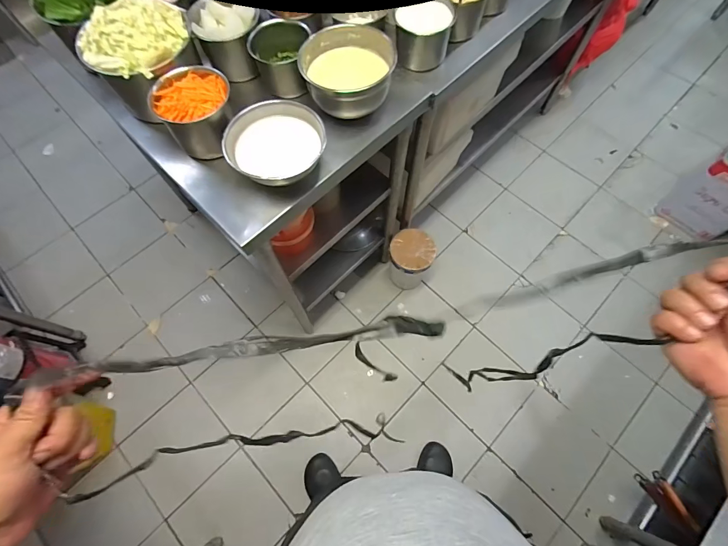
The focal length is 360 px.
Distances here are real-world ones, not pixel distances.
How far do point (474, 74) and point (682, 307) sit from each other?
2.534ft

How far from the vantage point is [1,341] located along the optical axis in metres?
1.054

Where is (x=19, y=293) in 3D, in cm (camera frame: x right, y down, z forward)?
(-149.4, 8.8, 154.6)

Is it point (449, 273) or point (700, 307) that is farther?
point (449, 273)

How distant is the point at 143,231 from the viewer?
1.669 m

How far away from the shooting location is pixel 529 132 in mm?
1810

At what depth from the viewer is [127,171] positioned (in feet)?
5.730

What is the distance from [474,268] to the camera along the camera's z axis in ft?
4.932

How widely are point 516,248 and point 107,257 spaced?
1.845 meters

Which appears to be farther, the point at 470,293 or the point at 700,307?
the point at 470,293

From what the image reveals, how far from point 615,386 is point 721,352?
1249 mm

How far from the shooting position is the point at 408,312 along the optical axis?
1474mm

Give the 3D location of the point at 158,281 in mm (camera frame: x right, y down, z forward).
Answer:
(-886, 37, 1536)

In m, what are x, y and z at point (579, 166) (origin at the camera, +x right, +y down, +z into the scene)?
(1.035, -0.513, 1.710)

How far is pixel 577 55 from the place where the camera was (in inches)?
61.96

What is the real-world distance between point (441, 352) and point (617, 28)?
1.629m

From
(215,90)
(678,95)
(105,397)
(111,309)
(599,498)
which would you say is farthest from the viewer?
(678,95)

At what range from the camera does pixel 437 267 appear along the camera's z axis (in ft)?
4.994

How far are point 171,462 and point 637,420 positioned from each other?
1621 millimetres

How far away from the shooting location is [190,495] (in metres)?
1.207

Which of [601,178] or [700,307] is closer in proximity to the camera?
[700,307]

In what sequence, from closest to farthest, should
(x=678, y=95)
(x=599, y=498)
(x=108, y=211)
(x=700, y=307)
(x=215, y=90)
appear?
1. (x=700, y=307)
2. (x=215, y=90)
3. (x=599, y=498)
4. (x=108, y=211)
5. (x=678, y=95)

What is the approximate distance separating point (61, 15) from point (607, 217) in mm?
2004
